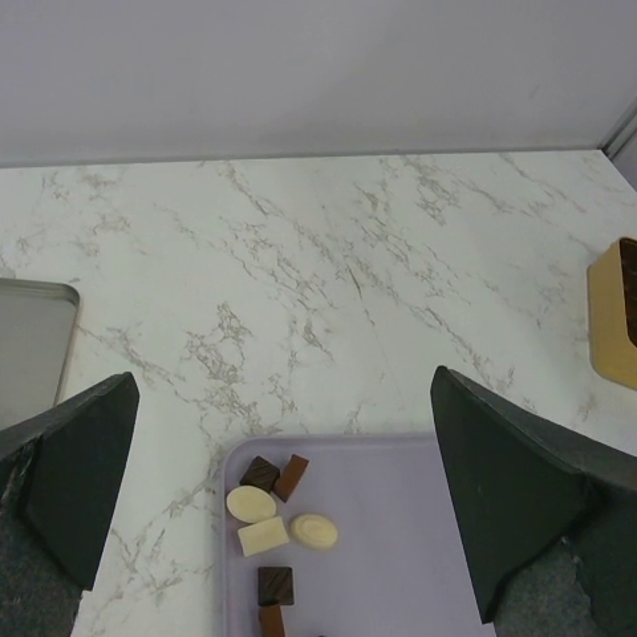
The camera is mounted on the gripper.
The true width of the chocolate seen at [275, 580] is 2.6 cm.
The lilac tray sits 41.3 cm from the camera.
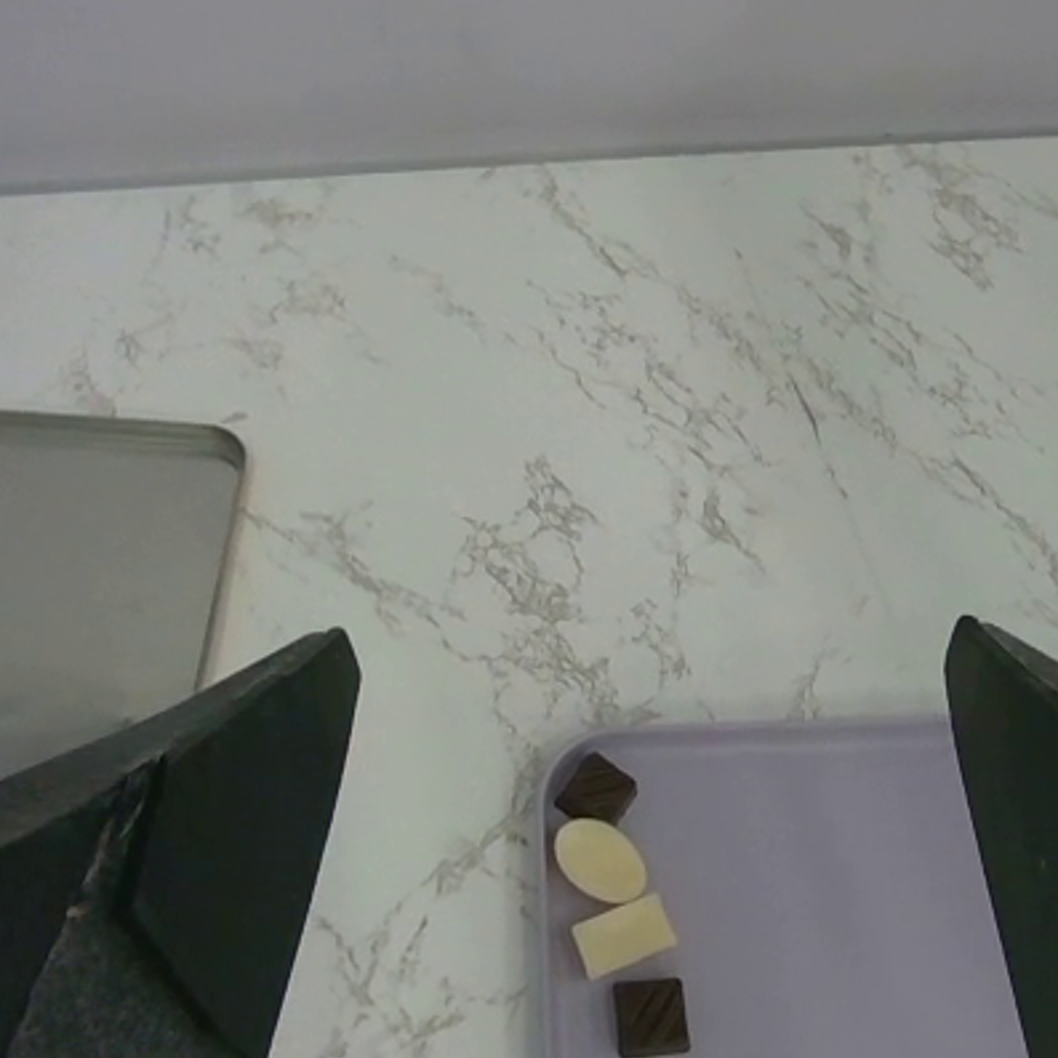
The grey metal tray seen at [6, 574] sits 45.6 cm from the camera.
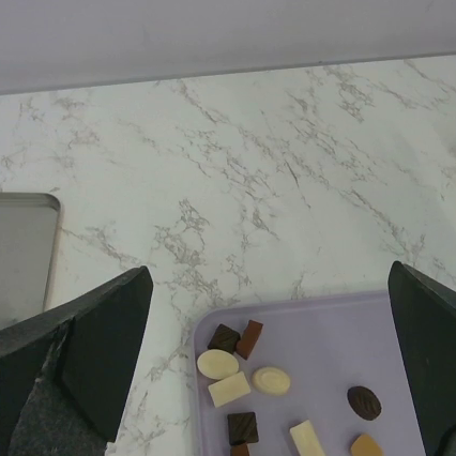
The lilac tray sits 45.1 cm from the camera.
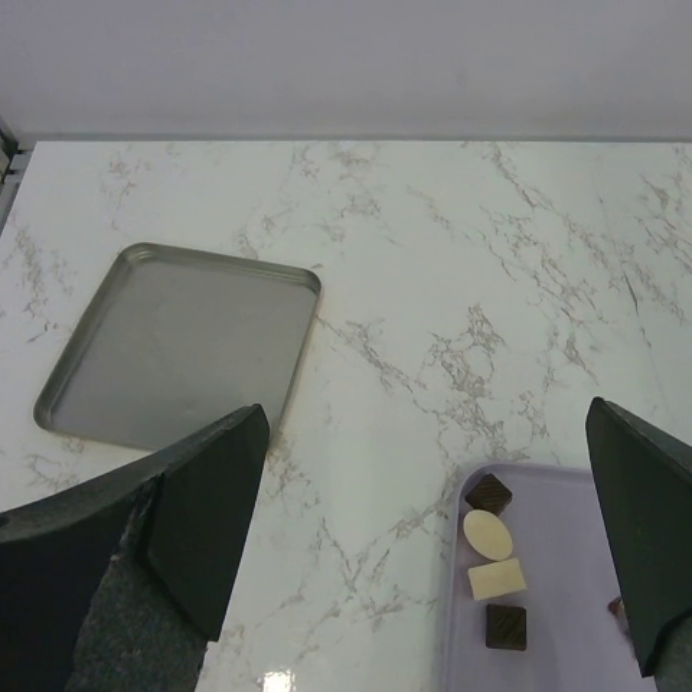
The grey metal tray seen at [186, 338] sits 47.8 cm from the camera.
